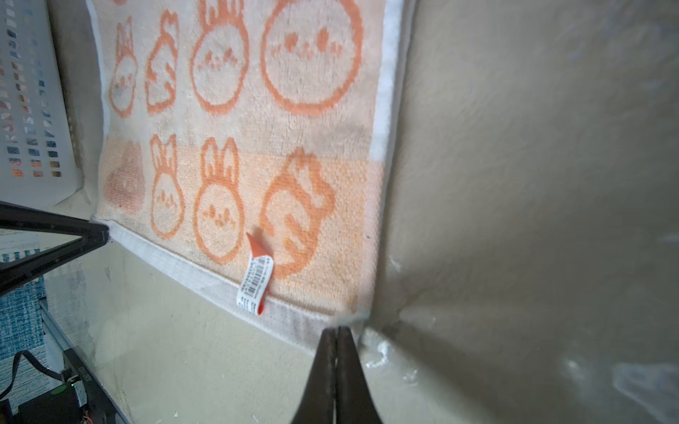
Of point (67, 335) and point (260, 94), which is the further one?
point (67, 335)

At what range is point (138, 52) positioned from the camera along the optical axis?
16.9 cm

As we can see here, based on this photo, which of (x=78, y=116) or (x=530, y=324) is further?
(x=78, y=116)

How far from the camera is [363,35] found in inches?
3.44

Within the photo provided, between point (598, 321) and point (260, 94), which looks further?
point (260, 94)

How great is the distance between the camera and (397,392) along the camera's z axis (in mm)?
103

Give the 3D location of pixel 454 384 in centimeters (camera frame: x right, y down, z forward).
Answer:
(4.5, 6.2, 9.0)

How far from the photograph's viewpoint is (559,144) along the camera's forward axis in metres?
0.068

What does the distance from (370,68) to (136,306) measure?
11.86 inches

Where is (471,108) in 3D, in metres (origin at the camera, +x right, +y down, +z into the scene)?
(0.044, -0.030, 0.077)

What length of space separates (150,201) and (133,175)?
31mm

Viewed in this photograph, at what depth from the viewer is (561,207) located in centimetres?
6.9

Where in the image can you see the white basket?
(33,92)

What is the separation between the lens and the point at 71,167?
0.280m

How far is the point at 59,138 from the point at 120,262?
0.155 m

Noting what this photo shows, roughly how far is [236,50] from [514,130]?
12.6 cm

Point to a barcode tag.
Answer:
[255, 286]

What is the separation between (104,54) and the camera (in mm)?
197

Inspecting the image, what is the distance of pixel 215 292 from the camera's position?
15.7 centimetres
